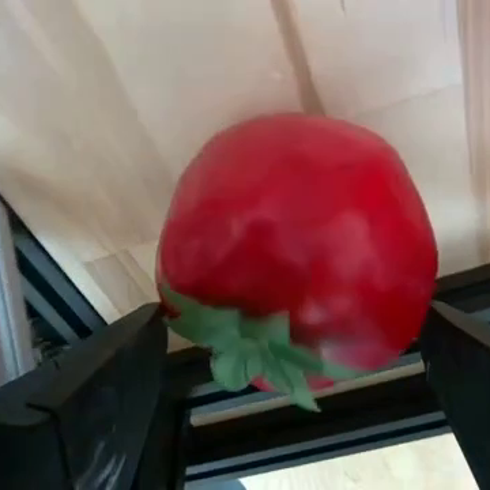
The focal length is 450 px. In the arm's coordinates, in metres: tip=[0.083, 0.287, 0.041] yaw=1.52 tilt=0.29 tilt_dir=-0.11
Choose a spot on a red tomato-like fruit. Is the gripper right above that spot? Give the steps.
Red tomato-like fruit: at (296, 266)
Spot straight below the gripper: (296, 323)
Offset right in the image: about -0.002 m
Offset up in the image: about 0.023 m
Image right, in the arm's axes = (cos(yaw), sin(yaw)) = (cos(1.52), sin(1.52)) = (0.051, 0.999)
Image up, in the arm's axes = (-sin(yaw), cos(yaw)) = (-0.999, 0.051)
Move = offset right * image right + offset up * image up = -0.002 * (0.051, 0.999) + 0.023 * (-0.999, 0.051) = (-0.023, -0.001) m
Goal = tip + move = (0.083, 0.287) + (-0.023, -0.001) = (0.060, 0.286) m
Length of the move = sqrt((-0.023)^2 + (-0.001)^2) = 0.023 m
Lined up (within 0.02 m)? 0.023 >= 0.02, so no
